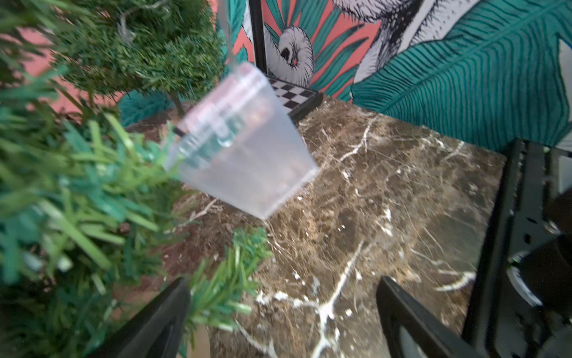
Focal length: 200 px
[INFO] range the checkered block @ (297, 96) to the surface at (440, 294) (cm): 45
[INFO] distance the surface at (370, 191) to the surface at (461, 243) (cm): 13
